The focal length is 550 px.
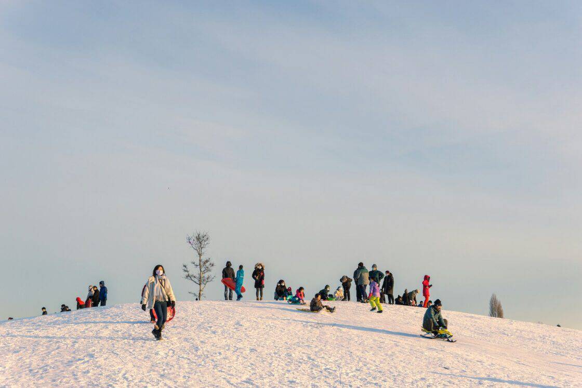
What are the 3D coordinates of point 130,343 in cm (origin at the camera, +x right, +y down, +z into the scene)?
(-482, 450, 1656)

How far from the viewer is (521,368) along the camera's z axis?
17969mm

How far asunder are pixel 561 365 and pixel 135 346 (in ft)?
50.7

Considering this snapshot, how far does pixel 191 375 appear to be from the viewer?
1359 cm

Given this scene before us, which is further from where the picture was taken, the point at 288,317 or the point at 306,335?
the point at 288,317

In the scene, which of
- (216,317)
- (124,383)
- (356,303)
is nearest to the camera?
(124,383)

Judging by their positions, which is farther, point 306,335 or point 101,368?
point 306,335

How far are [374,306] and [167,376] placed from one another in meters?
15.5

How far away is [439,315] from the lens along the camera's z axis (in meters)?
21.0

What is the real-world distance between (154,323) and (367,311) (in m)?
11.1

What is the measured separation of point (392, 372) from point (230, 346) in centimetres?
489

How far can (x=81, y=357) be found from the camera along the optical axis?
49.5 feet

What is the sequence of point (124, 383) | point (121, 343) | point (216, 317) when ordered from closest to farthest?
point (124, 383), point (121, 343), point (216, 317)

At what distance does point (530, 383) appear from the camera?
15938 mm

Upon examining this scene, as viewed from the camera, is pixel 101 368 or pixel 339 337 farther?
pixel 339 337

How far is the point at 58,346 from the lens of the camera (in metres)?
16.8

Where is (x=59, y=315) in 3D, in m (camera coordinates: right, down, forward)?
(-10.11, 5.31, 24.03)

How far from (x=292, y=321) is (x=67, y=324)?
843 centimetres

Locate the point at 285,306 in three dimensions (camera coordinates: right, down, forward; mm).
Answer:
(-289, 5454, 26625)

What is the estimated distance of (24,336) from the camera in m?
19.1

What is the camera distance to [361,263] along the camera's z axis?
3022cm

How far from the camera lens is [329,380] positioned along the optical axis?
552 inches

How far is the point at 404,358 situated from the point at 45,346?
1107cm
